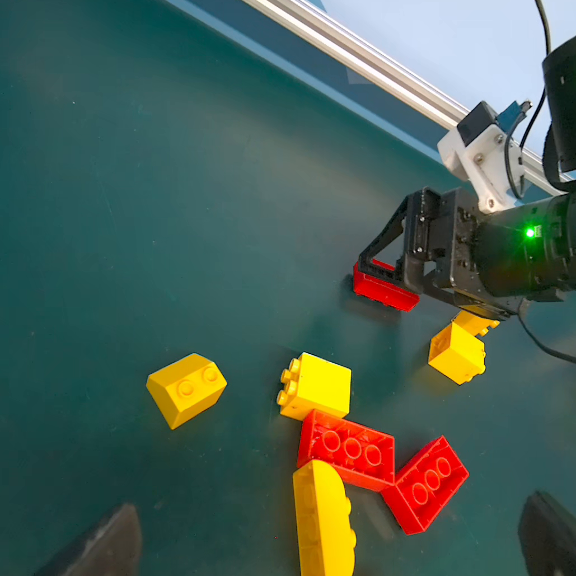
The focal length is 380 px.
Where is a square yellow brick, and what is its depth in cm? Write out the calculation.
Pixel: (315, 387)
Endpoints: (281, 382), (350, 395)
Span in pixels = sqrt((350 - 281)^2 + (395 - 382)^2) = 70 px
Physical span: about 4.7 cm
Distance from the camera = focal length * physical span / span in pixels = 380 * 4.7 / 70 = 25.5 cm
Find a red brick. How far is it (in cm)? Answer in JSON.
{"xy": [347, 452], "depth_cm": 25.1}
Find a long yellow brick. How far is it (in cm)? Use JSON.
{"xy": [323, 530], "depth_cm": 20.1}
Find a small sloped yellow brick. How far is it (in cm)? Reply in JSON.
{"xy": [186, 390], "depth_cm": 21.0}
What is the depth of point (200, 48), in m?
0.46
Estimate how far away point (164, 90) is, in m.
0.38
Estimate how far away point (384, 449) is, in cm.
25.9
